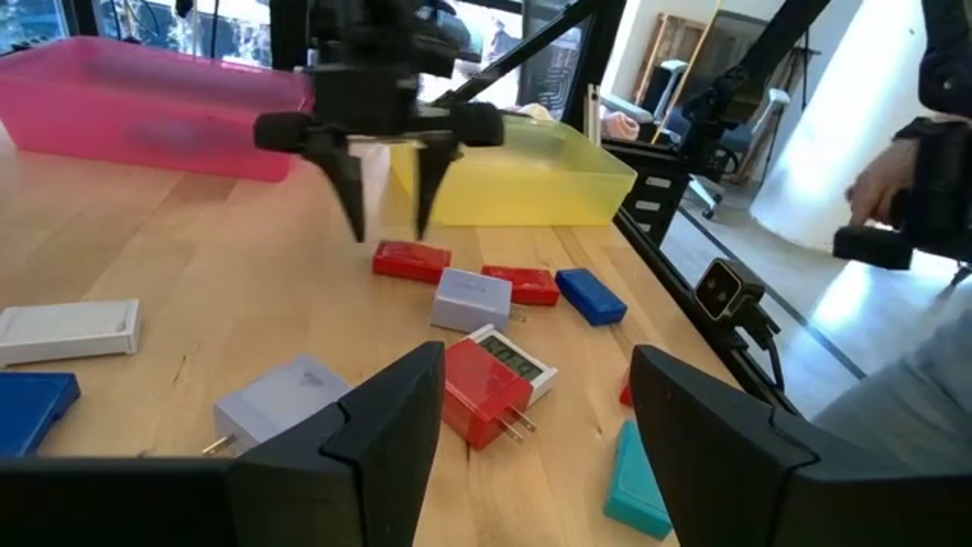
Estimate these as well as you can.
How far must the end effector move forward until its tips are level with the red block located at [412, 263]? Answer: 289 mm.
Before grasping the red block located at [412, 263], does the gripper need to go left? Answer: Yes.
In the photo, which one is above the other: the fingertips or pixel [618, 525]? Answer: The fingertips.
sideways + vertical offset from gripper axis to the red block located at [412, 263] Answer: Left 76 mm, down 72 mm.
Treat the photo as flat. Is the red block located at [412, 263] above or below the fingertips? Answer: Above.
